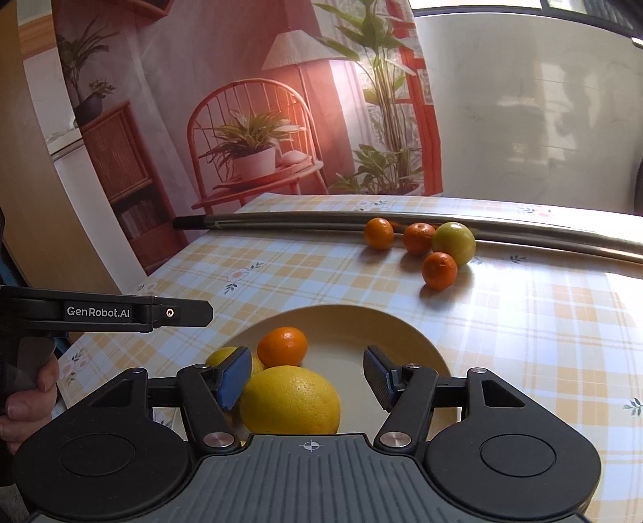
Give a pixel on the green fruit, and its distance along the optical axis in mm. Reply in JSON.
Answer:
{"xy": [454, 243], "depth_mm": 276}

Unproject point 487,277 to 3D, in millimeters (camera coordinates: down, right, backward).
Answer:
(-5, 185, -271)

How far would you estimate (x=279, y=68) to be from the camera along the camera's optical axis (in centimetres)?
77.9

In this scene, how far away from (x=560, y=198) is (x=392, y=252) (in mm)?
1287

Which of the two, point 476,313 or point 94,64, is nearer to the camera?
point 476,313

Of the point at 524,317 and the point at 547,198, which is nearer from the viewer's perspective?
the point at 524,317

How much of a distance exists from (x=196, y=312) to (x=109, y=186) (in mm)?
936

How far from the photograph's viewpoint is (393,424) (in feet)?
0.21

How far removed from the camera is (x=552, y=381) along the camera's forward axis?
0.522ft

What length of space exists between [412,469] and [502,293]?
0.861 feet

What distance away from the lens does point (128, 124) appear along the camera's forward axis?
0.75 metres

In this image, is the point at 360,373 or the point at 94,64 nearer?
the point at 360,373

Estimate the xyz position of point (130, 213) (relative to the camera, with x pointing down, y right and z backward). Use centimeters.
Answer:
(-23.8, -61.5, -89.4)

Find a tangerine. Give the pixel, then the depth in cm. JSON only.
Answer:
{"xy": [283, 346], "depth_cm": 22.9}

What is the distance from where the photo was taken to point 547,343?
7.31 inches

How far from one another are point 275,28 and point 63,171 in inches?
36.61

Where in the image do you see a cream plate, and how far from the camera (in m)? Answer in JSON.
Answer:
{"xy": [406, 334], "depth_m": 0.214}

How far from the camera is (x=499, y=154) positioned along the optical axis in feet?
3.44

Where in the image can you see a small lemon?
[218, 356]

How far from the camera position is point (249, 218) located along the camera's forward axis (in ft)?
1.67

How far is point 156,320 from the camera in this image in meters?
0.16
